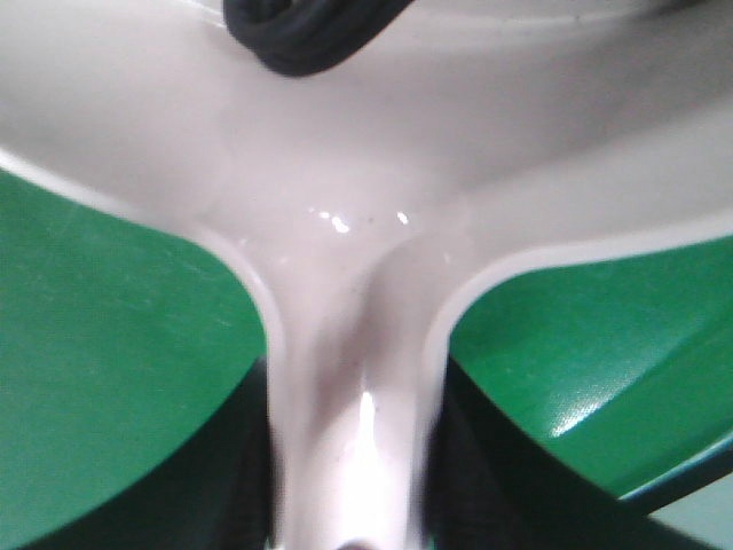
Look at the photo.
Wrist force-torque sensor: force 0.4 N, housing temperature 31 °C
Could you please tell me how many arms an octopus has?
An octopus has eight arms.
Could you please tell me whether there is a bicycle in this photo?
No, there is no bicycle in the photo.
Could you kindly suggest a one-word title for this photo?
Closeup
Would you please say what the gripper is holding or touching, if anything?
It isn't clear from this view whether the gripper is holding or touching anything.
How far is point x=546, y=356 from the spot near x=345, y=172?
10.9 cm
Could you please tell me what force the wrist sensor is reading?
The wrist sensor is reading a force of 0.4 N.
